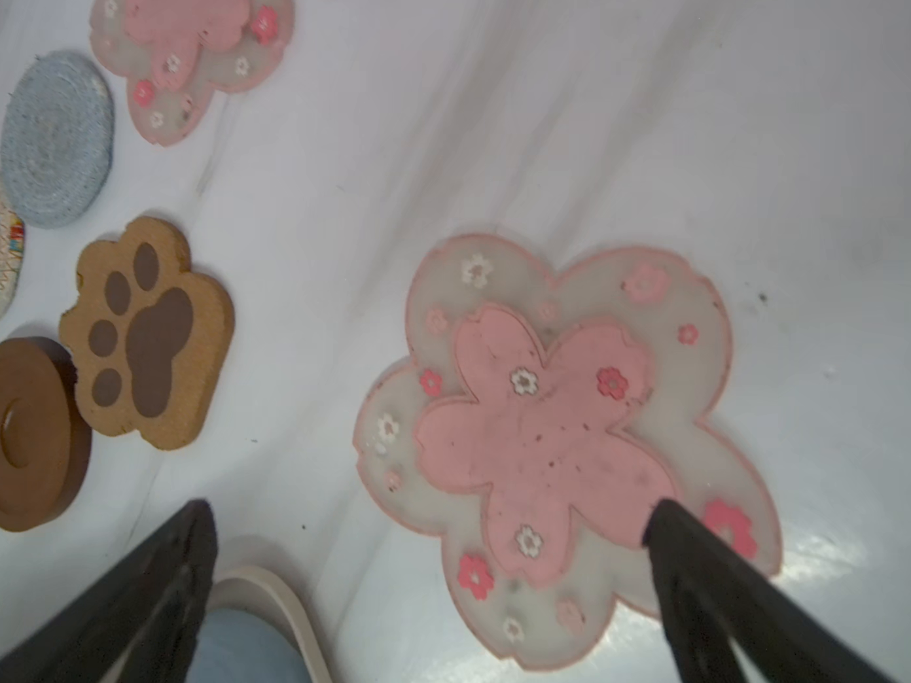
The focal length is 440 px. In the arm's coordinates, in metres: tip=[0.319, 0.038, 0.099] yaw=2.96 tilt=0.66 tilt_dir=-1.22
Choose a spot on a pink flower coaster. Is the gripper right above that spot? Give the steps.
Pink flower coaster: pixel (555, 441)
Spot straight below the gripper: (501, 429)
Error right in the picture ≈ 0.021 m
Error up in the picture ≈ -0.003 m
Picture right, in the arm's axes = (cos(yaw), sin(yaw)) = (cos(2.96), sin(2.96)) = (-0.984, 0.181)
Picture up, in the arm's axes = (-sin(yaw), cos(yaw)) = (-0.181, -0.984)
Move = error right × picture right + error up × picture up = 0.021 × (-0.984, 0.181) + (-0.003) × (-0.181, -0.984) = (-0.020, 0.007) m
New position = tip + move = (0.319, 0.038) + (-0.020, 0.007) = (0.299, 0.045) m
Distance to move = √((-0.020)² + 0.007²) = 0.021 m
Lined up (within 0.02 m)? 0.021 ≥ 0.02, so no
